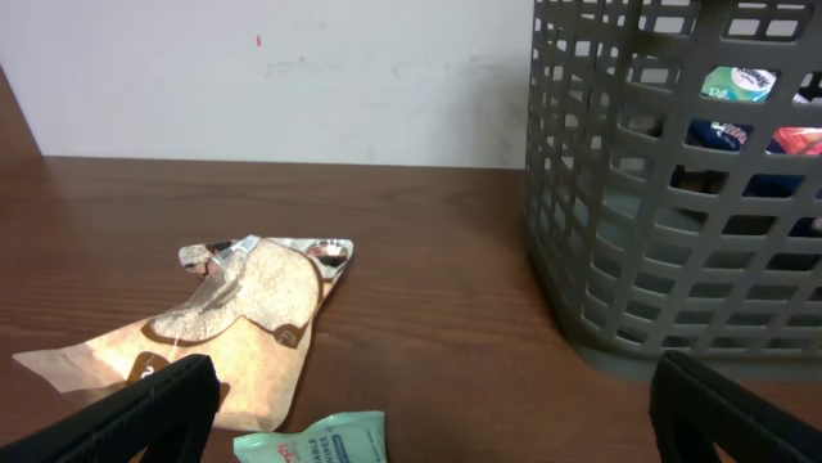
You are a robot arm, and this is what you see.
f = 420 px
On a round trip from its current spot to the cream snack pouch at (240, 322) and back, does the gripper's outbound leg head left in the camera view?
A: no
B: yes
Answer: B
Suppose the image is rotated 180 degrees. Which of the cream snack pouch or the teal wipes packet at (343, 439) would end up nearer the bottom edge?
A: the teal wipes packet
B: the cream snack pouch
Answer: B
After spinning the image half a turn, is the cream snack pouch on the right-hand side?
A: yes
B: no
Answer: A
